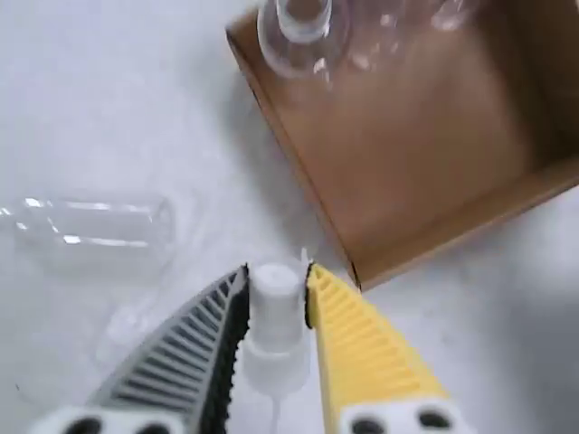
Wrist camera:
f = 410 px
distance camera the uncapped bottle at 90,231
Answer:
~27.7 centimetres
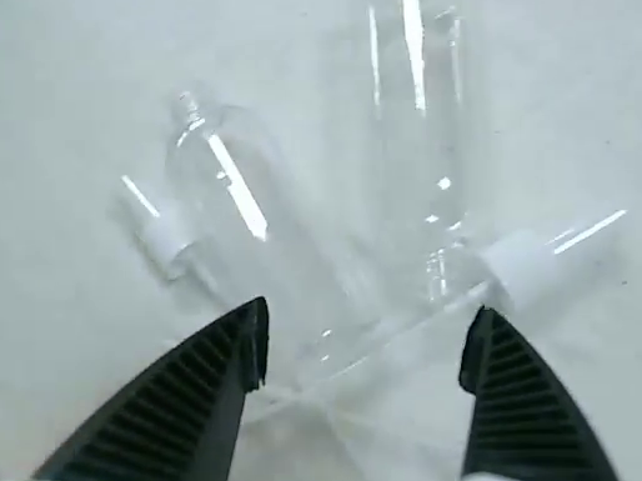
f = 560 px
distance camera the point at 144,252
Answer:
~24.0 centimetres
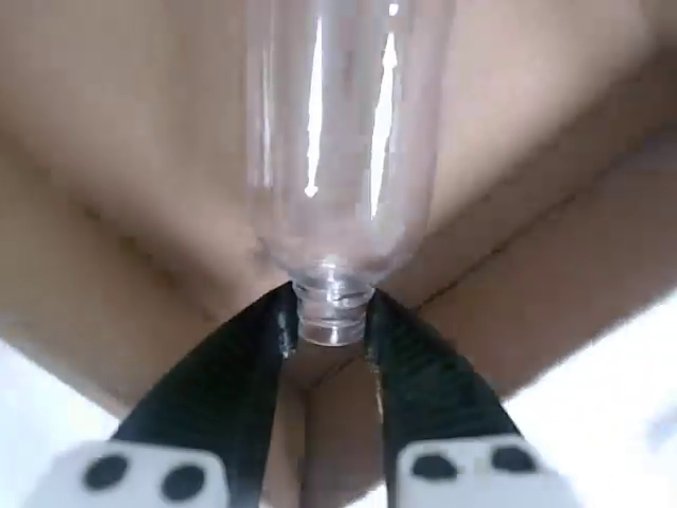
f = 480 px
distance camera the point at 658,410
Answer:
~17.5 centimetres
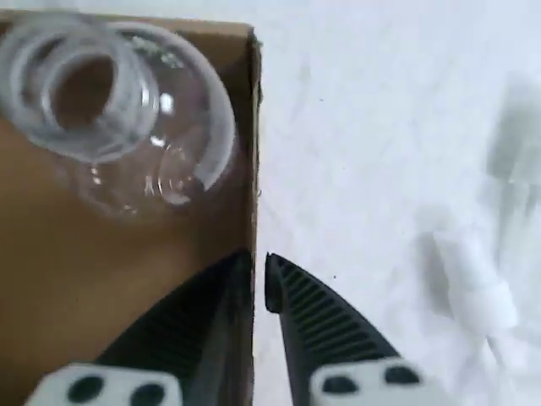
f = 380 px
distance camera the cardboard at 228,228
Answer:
~16.0 centimetres
